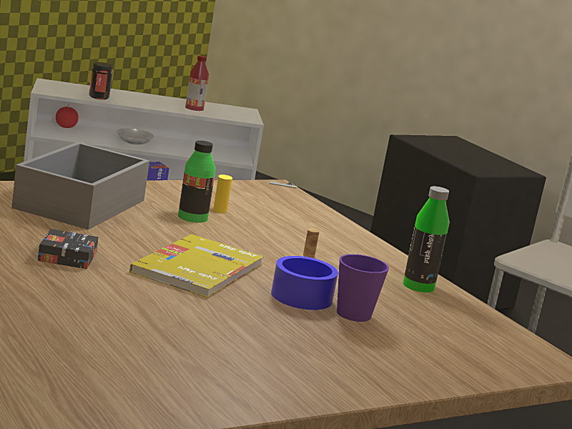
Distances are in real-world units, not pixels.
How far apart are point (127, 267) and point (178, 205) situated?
0.345m

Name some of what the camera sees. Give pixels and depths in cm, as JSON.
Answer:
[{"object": "cylinder", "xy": [311, 242], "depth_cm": 190.8}, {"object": "bottle", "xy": [427, 242], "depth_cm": 182.6}]

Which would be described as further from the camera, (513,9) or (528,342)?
(513,9)

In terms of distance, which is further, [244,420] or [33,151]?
[33,151]

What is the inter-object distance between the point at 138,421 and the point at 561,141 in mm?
3859

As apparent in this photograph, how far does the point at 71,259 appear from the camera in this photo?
169.8 centimetres

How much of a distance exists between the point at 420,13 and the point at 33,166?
3545 millimetres

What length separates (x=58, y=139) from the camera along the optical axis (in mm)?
3723

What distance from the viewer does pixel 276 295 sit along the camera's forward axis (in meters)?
1.714

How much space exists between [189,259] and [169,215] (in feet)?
0.795

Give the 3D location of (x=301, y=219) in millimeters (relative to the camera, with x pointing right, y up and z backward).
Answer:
(28, -8, -2110)

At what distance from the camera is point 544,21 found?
4855 mm

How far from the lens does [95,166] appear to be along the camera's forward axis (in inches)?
81.19

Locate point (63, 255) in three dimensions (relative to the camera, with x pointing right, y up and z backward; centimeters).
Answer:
(-32.5, -6.0, -169.6)

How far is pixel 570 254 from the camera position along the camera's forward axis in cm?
386.9

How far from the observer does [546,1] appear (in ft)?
15.869

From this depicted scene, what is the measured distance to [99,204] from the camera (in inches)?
74.05

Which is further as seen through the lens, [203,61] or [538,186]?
[538,186]
